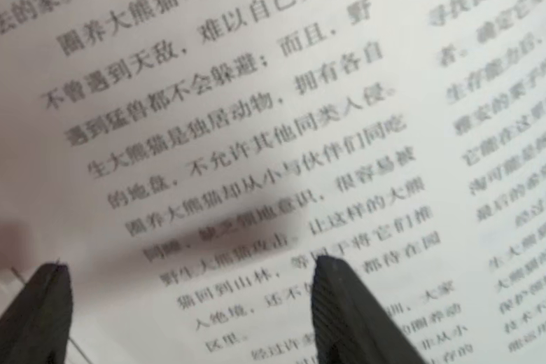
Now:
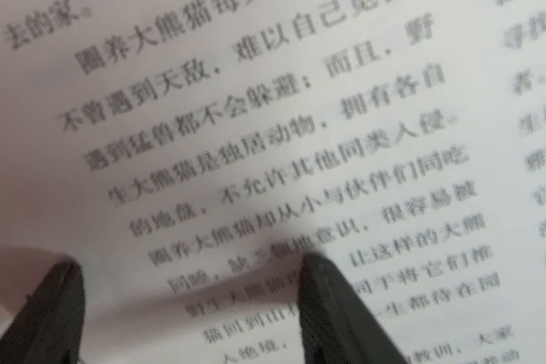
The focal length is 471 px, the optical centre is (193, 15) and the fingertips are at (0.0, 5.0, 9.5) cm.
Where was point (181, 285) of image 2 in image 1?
[155, 254]
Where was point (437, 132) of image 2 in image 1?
[379, 103]
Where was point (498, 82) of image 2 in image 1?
[427, 57]
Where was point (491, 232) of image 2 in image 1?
[429, 193]
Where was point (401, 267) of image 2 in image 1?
[354, 232]
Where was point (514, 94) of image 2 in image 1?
[441, 67]
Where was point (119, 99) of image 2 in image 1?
[97, 79]
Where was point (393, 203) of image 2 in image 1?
[345, 172]
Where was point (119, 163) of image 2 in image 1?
[97, 138]
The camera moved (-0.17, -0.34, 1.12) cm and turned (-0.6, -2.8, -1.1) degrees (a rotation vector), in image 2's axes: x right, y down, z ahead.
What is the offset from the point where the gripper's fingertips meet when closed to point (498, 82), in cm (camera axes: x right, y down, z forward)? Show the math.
In image 1: (427, 57)
Lens distortion: small
With the camera's turn undone = (427, 57) rotated by (0.6, 2.8, 1.1) degrees = (455, 58)
Parallax in x = 455 - 498 = -43 px
Pixels from centre = 455 - 193 = 262 px
Depth = (focal length * move right - pixels from centre * move ahead) / parallax = (471 * (-0.17) - 262 * 1.12) / (-43) = (-80.07 - 293.44) / (-43) = -373.51 / (-43) = 8.7 cm
Right of the camera = (x - centre x) * depth / focal length = (498 - 193) * 8.7 / 471 = 5.6 cm
Down from the camera = (y - centre y) * depth / focal length = (82 - 15) * 8.7 / 471 = 1.2 cm
Offset = (right, down, depth) - fingertips = (5.6, 1.2, 8.7) - (0.0, 5.0, 9.5) = (5.6, -3.8, -0.8) cm
Would closing now pinch that exact spot? no
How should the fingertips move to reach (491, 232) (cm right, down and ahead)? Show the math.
In image 1: (429, 193)
Lens distortion: small
With the camera's turn undone = (429, 193) rotated by (0.6, 2.8, 1.1) degrees = (454, 197)
Parallax in x = 454 - 491 = -37 px
Pixels from centre = 454 - 193 = 261 px
Depth = (focal length * move right - pixels from centre * move ahead) / parallax = (471 * (-0.17) - 261 * 1.12) / (-37) = (-80.07 - 292.32) / (-37) = -372.39 / (-37) = 10.1 cm
Right of the camera: about 6.4 cm
Down from the camera: about 4.4 cm
Offset = (right, down, depth) - fingertips = (6.4, 4.4, 10.1) - (0.0, 5.0, 9.5) = (6.4, -0.6, 0.6) cm
Would closing now pinch that exact spot? no
